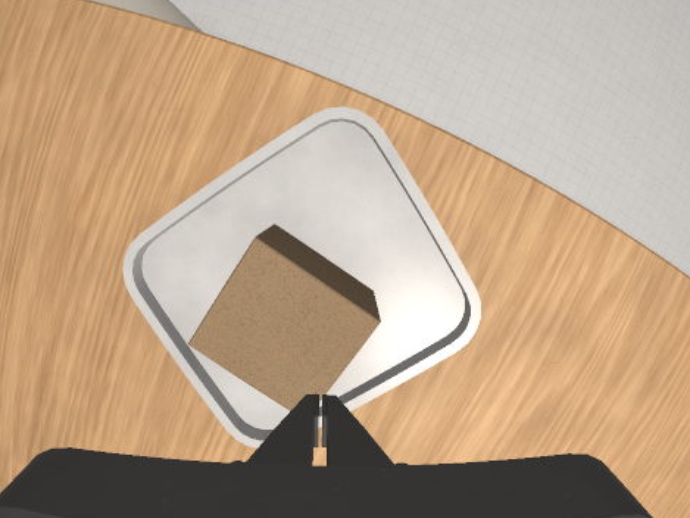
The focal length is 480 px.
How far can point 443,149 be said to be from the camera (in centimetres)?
28.3

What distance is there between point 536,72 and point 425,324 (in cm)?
84.7

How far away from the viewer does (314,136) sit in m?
0.28

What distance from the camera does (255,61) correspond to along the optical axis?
273mm

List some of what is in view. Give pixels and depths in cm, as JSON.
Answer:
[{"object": "box", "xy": [287, 320], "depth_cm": 22.9}, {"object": "tray", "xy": [336, 221], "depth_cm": 28.7}]

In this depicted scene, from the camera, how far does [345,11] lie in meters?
0.91

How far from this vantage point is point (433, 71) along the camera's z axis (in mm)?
930

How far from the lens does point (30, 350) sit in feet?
1.00

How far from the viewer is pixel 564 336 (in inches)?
11.91

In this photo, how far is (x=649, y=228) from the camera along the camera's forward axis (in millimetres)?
982

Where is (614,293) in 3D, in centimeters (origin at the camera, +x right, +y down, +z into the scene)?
(18.5, 2.1, 29.7)

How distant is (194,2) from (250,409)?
918mm

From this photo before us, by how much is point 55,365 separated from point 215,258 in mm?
156

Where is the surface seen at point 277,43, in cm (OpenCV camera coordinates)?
(-13.3, -44.4, 92.0)
